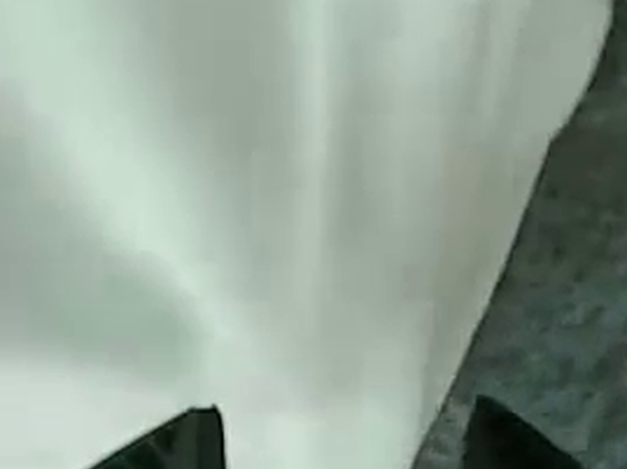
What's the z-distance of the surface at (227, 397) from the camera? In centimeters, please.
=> Maybe 12.8 cm.
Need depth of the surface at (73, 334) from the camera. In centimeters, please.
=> Approximately 12.0 cm.
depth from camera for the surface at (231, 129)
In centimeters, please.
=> I'd estimate 10.7 cm.
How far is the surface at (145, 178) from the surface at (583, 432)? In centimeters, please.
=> approx 7.6 cm
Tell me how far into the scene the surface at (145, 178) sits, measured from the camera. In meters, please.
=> Estimated at 0.109 m.
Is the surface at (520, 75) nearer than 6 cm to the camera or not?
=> no
